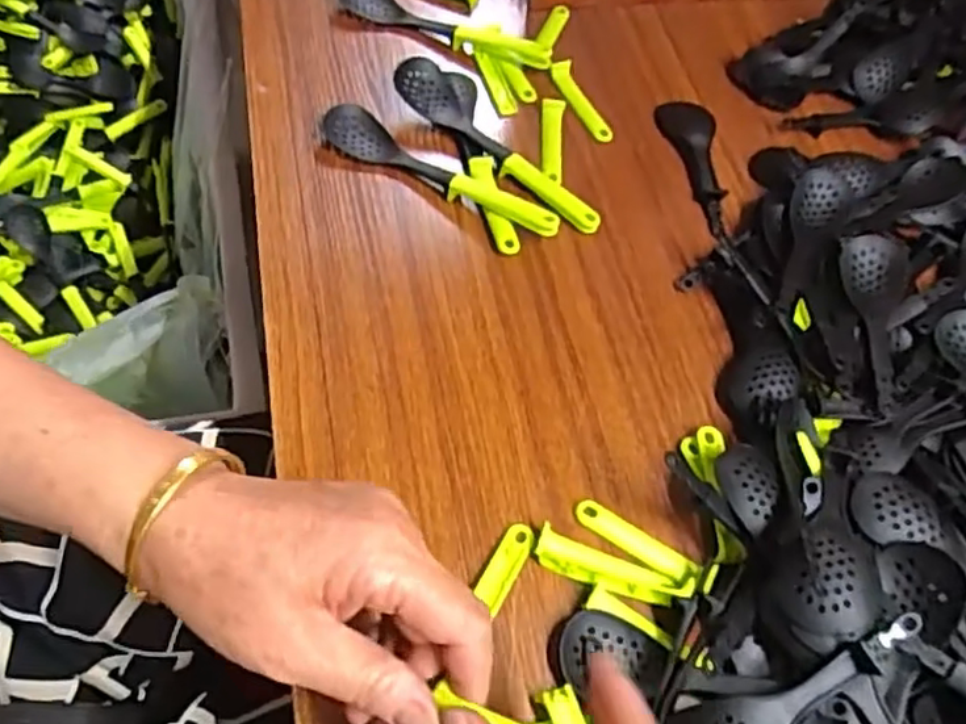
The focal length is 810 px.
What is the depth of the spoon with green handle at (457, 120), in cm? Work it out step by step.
Edge pixels: (404, 60), (587, 234)
Real size parallel to the image plane ≈ 17.2 cm
Size in the image = sqrt((587 - 404)^2 + (234 - 60)^2) = 253 px
Depth = focal length * real size / size in the image = 810 * 17.2 / 253 = 55.1 cm
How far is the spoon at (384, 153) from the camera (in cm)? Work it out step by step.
Edge pixels: (323, 114), (548, 238)
Real size parallel to the image plane ≈ 17.0 cm
Size in the image = sqrt((548 - 323)^2 + (238 - 114)^2) = 257 px
Depth = focal length * real size / size in the image = 810 * 17.0 / 257 = 53.6 cm
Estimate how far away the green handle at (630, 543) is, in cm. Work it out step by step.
Edge pixels: (574, 507), (697, 580)
Real size parallel to the image plane ≈ 7.5 cm
Size in the image = sqrt((697 - 574)^2 + (580 - 507)^2) = 143 px
Depth = focal length * real size / size in the image = 810 * 7.5 / 143 = 42.5 cm
